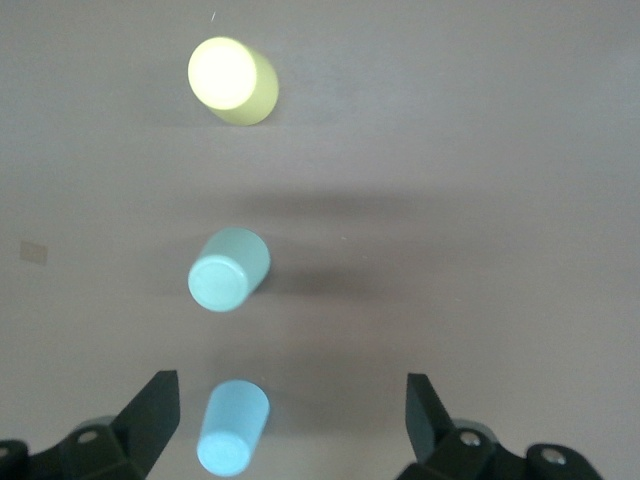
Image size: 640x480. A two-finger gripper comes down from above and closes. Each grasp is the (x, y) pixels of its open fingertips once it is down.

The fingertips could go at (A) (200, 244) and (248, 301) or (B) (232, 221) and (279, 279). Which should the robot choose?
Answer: A

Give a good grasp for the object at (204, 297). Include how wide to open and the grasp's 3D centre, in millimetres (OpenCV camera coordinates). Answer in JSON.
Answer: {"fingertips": [[194, 246], [262, 292]], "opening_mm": 80, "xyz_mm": [-92, 28, 383]}

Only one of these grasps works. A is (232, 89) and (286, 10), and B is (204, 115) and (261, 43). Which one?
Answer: B

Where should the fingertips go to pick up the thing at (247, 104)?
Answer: [[209, 121], [260, 41]]

